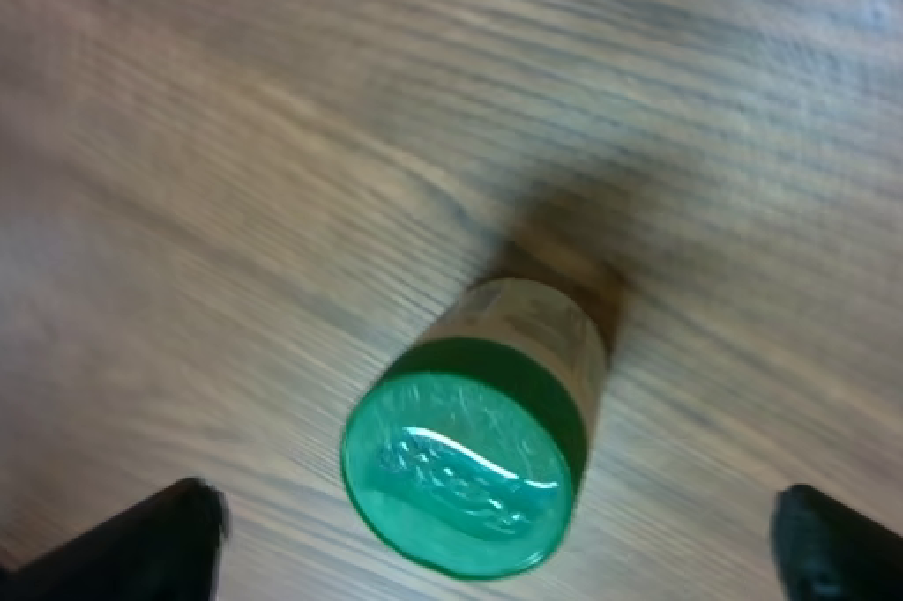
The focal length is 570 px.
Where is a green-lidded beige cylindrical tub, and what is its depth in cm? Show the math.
Pixel: (470, 427)
Endpoints: (372, 388), (586, 459)
Size in the image = sqrt((586 - 372)^2 + (459 - 388)^2) = 225 px
Physical size ≈ 5.9 cm
Distance = focal length * physical size / size in the image = 570 * 5.9 / 225 = 14.9 cm
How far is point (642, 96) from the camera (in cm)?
18.6
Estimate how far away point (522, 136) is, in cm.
20.0
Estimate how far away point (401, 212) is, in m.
0.22
